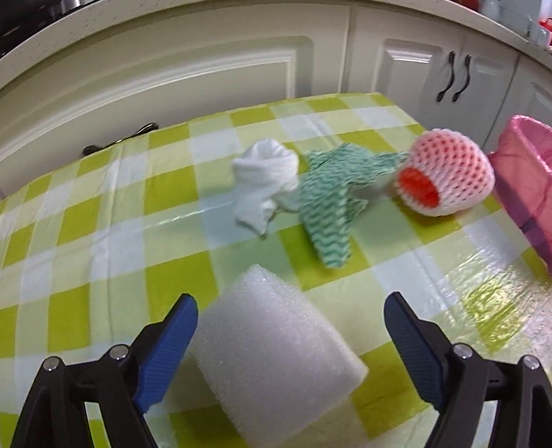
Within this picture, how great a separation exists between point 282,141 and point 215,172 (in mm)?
86

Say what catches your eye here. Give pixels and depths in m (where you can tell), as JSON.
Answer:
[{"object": "white foam block", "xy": [274, 367], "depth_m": 0.125}, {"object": "pink-white foam net", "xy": [444, 180]}, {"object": "green zigzag cloth", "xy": [327, 210], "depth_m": 0.167}, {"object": "green-checked table", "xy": [73, 245], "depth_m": 0.215}, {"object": "crumpled white tissue", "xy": [266, 183], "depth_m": 0.195}]

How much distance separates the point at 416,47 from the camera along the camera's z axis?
0.370 m

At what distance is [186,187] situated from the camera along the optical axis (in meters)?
0.255

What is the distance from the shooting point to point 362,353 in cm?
15.5

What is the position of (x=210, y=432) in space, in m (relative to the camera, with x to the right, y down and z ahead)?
(-0.043, 0.127, 0.125)

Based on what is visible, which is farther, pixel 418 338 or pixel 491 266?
pixel 491 266

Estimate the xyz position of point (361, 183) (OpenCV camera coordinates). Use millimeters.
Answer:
(54, -26, 162)

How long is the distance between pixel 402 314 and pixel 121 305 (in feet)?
0.631

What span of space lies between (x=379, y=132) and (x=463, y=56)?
1.256 feet

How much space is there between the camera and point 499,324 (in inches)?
5.99

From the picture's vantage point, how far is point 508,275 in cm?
17.9

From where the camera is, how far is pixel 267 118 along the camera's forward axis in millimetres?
333

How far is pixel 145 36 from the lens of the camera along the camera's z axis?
24.6cm

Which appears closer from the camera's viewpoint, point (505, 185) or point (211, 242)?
point (211, 242)

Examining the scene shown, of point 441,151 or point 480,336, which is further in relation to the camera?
point 441,151

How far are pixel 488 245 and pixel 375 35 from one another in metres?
0.360

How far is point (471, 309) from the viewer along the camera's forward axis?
0.165m
